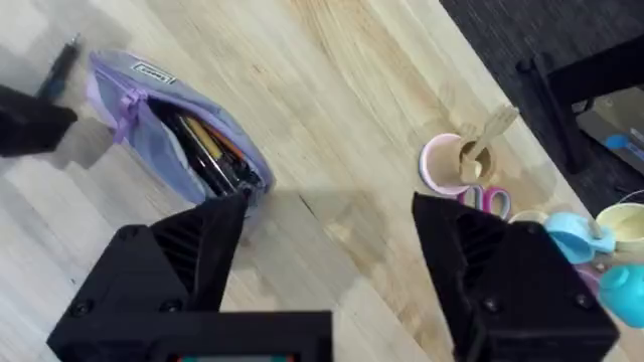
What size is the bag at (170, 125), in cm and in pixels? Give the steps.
Physical size ≈ 20.5 cm
Edges: (91, 62), (259, 198)
Size in the image = √((259 - 91)² + (198 - 62)²) = 216 px
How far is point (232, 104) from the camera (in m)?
0.439
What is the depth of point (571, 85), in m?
1.378
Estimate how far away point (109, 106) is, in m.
0.367
